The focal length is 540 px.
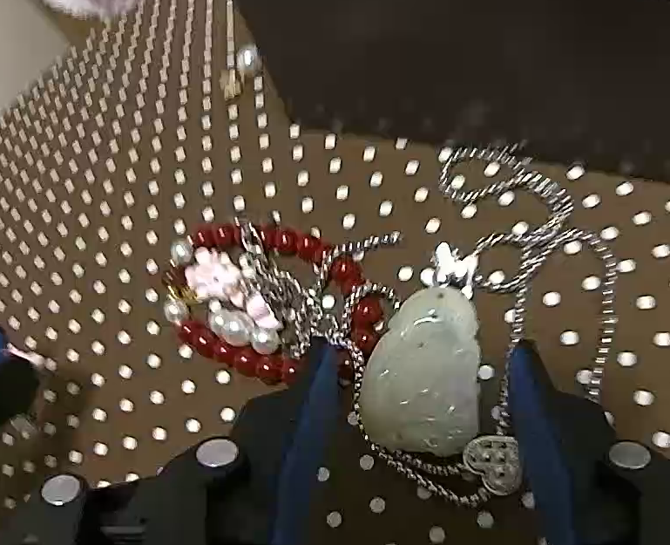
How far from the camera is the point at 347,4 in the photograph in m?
0.131

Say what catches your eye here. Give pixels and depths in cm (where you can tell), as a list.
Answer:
- pale jade pendant (421, 378): 12.6 cm
- open dark box (490, 53): 12.6 cm
- silver chain (534, 244)

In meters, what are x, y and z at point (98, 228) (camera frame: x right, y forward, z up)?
(-0.095, 0.199, 0.015)

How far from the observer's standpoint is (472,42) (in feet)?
0.412

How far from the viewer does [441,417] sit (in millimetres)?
122

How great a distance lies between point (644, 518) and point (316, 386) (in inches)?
2.54

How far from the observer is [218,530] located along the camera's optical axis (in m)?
0.070

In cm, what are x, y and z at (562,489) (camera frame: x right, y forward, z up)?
(3.3, 7.3, -3.4)

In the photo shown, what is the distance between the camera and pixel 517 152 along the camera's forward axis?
0.156 m

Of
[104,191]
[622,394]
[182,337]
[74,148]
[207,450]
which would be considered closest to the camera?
[207,450]

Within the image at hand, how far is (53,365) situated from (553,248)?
0.173m

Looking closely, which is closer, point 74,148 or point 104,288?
point 104,288

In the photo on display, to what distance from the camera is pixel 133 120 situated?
0.227 meters

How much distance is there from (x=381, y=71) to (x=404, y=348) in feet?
0.260

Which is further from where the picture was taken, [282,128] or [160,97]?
[160,97]

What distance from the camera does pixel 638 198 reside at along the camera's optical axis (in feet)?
0.462

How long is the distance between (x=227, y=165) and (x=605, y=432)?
0.157m

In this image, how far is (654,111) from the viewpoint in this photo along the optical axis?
0.388ft
